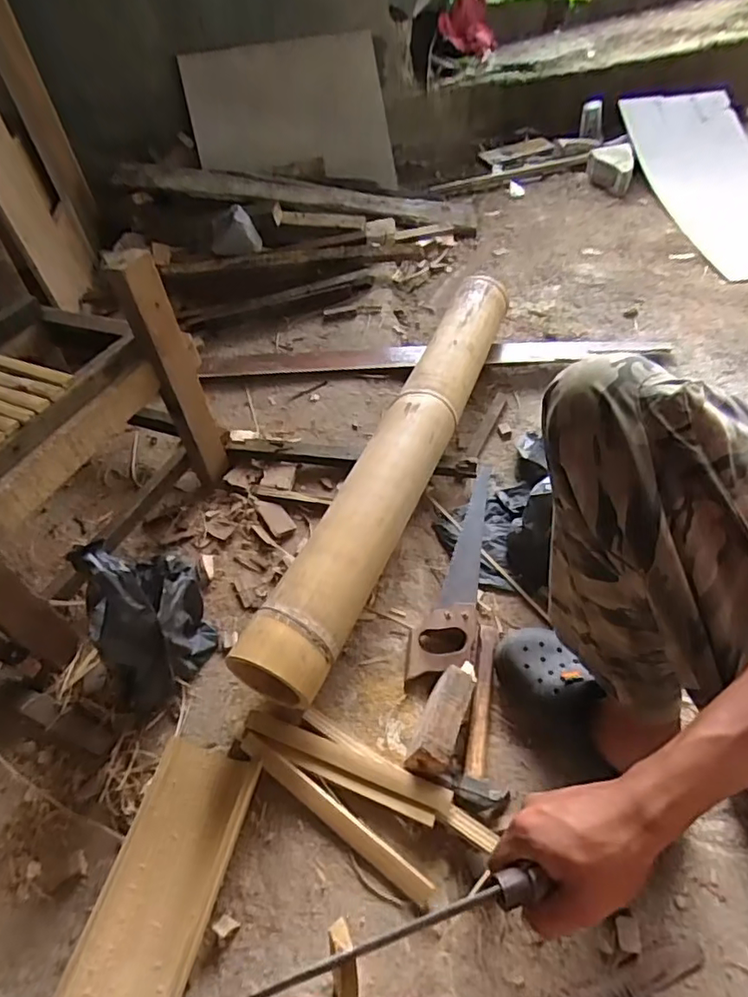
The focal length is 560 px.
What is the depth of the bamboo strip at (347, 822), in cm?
65.5
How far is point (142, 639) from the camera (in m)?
0.666
